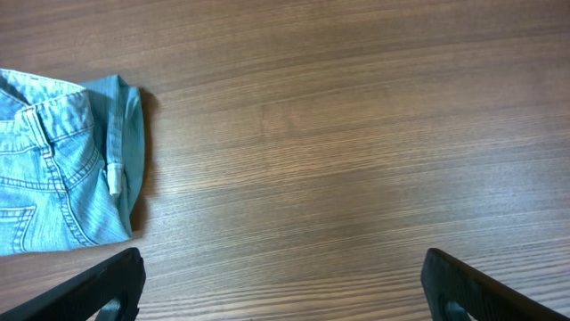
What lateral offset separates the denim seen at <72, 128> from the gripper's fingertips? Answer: 8.5in to the left, roughly.
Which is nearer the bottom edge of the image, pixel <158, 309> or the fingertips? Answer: Pixel <158, 309> is closer to the bottom edge than the fingertips.
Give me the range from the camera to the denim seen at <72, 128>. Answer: Roughly 11.4in from the viewpoint.
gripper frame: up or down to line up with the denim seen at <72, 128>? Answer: Go down.
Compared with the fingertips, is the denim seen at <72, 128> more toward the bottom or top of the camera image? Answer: The denim seen at <72, 128> is nearer the top of the camera image than the fingertips.
